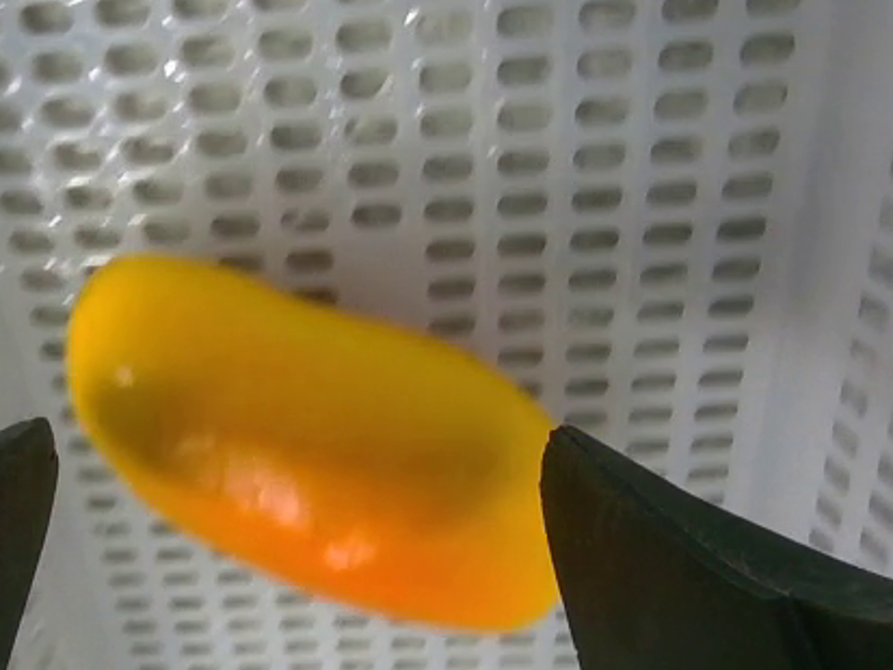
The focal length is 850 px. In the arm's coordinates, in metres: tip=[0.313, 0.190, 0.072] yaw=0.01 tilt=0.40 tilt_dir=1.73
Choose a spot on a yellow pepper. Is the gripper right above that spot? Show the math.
Yellow pepper: at (336, 450)
Where the gripper would land: (296, 419)
Error right in the picture ≈ 0.008 m
Error up in the picture ≈ -0.005 m
Picture right, in the arm's axes = (cos(yaw), sin(yaw)) = (cos(0.01), sin(0.01)) = (1.000, 0.010)
Picture up, in the arm's axes = (-sin(yaw), cos(yaw)) = (-0.010, 1.000)
Move = error right × picture right + error up × picture up = 0.008 × (1.000, 0.010) + (-0.005) × (-0.010, 1.000) = (0.008, -0.005) m
New position = tip + move = (0.313, 0.190) + (0.008, -0.005) = (0.321, 0.185) m
Length of the move = √(0.008² + (-0.005)²) = 0.009 m
Lined up (within 0.02 m)? 0.009 < 0.02, so yes
